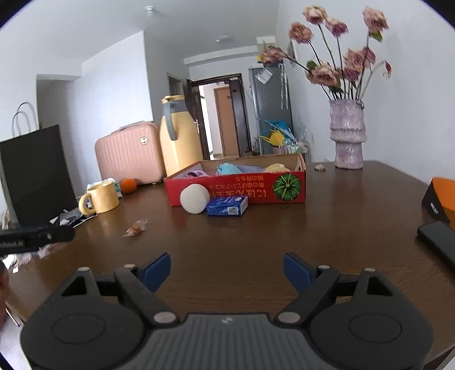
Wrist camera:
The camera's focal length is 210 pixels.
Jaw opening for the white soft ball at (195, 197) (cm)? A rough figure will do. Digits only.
6

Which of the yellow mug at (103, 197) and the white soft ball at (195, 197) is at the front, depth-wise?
white soft ball

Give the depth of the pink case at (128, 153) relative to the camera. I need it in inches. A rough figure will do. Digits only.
29

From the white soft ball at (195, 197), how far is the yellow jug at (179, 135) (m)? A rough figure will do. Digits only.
0.31

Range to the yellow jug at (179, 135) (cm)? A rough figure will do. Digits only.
66

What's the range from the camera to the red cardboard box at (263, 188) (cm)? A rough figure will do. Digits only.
44

